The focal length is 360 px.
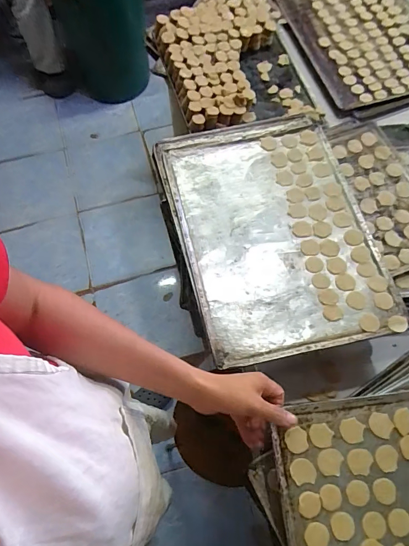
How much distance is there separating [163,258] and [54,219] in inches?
22.52

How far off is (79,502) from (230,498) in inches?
45.97

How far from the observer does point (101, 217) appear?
68.20 inches

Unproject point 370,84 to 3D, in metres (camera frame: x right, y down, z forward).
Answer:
(0.410, -0.461, 0.990)

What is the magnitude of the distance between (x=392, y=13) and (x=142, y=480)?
131.6cm

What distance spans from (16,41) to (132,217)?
3.549ft

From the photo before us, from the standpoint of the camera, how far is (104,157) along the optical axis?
5.929ft

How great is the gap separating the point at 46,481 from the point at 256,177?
636 mm

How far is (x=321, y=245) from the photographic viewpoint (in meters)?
0.674

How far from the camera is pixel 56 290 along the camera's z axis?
442 millimetres

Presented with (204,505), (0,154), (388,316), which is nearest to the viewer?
(388,316)

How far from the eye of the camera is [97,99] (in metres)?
1.997

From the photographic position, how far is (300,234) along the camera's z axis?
26.86 inches

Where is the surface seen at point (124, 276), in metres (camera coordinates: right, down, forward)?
(-0.367, 0.023, 1.608)

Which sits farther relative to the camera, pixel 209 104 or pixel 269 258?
pixel 209 104

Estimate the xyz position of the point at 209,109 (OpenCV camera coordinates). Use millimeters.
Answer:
(7, -378, 894)

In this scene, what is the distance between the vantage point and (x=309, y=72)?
1.011 metres

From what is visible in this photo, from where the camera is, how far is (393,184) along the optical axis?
76.7 centimetres

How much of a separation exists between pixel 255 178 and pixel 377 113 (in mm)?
455

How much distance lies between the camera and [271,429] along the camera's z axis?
478 millimetres

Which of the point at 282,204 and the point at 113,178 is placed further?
the point at 113,178

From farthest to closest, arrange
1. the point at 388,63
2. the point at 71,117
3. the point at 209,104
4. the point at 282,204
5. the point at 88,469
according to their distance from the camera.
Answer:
the point at 71,117 → the point at 388,63 → the point at 209,104 → the point at 282,204 → the point at 88,469

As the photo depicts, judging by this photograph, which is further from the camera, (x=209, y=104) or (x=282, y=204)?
(x=209, y=104)
